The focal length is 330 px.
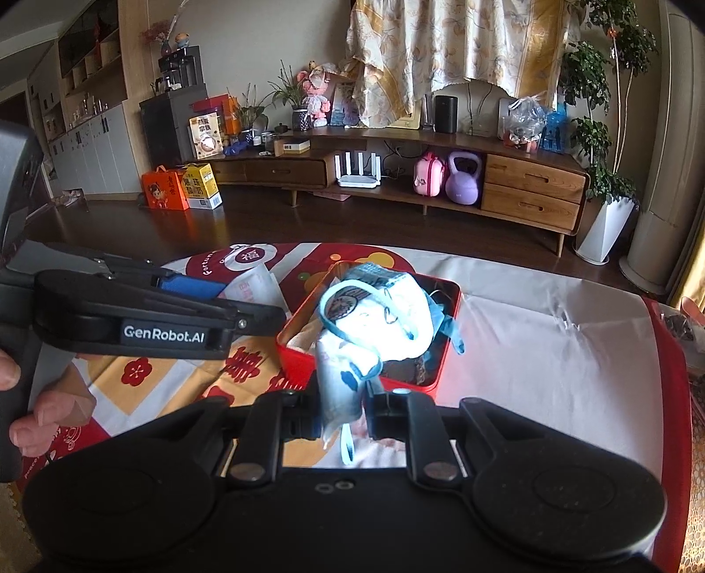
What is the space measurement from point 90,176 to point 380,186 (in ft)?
10.837

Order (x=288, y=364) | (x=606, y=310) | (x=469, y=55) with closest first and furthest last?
(x=288, y=364) < (x=606, y=310) < (x=469, y=55)

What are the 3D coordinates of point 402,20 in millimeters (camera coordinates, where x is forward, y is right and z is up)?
(1173, 281, 1389)

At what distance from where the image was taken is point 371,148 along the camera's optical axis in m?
1.696

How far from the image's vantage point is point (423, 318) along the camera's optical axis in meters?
0.142

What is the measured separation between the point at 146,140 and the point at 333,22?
167.8cm

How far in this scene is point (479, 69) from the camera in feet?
3.938

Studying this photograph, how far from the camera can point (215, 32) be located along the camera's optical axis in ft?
5.242

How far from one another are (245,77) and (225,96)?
0.657 ft

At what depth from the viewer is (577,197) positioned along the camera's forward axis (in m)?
1.179

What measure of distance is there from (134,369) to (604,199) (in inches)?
68.13

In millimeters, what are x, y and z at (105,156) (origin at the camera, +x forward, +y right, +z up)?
(2360, -2380, 1423)

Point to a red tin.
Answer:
(416, 386)

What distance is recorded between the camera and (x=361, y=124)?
165.2 centimetres

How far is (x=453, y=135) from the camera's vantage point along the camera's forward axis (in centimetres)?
146.8

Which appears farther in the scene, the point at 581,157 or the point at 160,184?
the point at 160,184

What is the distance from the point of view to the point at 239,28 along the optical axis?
1.542 meters

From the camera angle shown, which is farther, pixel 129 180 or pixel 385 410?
pixel 129 180

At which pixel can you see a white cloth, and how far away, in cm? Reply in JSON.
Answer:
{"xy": [551, 353], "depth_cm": 37.7}
